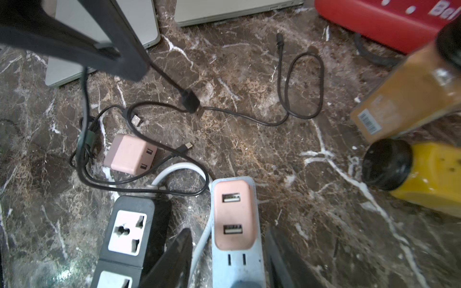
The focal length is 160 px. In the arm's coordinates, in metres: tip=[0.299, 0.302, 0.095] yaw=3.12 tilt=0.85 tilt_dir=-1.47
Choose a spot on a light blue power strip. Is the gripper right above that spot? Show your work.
Light blue power strip: pixel (236, 275)
Going straight down, the gripper lands at: (232, 233)
Offset right in the image ≈ -0.002 m
Offset up in the image ≈ -0.034 m
Image right, in the arm's axes = (cos(yaw), sin(yaw)) = (cos(3.12), sin(3.12)) = (-1.000, 0.022)
Image up, in the arm's axes = (-sin(yaw), cos(yaw)) = (-0.022, -1.000)
Move = offset right × image right + offset up × image up = -0.002 × (-1.000, 0.022) + (-0.034) × (-0.022, -1.000) = (0.003, 0.034) m
Goal = tip + move = (0.299, 0.302) + (0.003, 0.034) = (0.302, 0.336) m
Distance to move = √(0.003² + 0.034²) = 0.034 m
Lined up (within 0.02 m)? 0.034 ≥ 0.02, so no
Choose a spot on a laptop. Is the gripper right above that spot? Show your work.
Laptop: pixel (194, 12)
Going straight down, the gripper lands at: (232, 233)
Offset right in the image ≈ -0.069 m
Offset up in the image ≈ 0.297 m
Image right, in the arm's axes = (cos(yaw), sin(yaw)) = (cos(3.12), sin(3.12)) = (-1.000, 0.022)
Image up, in the arm's axes = (-sin(yaw), cos(yaw)) = (-0.022, -1.000)
Move = offset right × image right + offset up × image up = -0.069 × (-1.000, 0.022) + 0.297 × (-0.022, -1.000) = (0.062, -0.299) m
Goal = tip + move = (0.299, 0.302) + (0.062, -0.299) = (0.361, 0.003) m
Distance to move = √(0.062² + (-0.299)²) = 0.305 m
Lined up (within 0.02 m)? 0.305 ≥ 0.02, so no
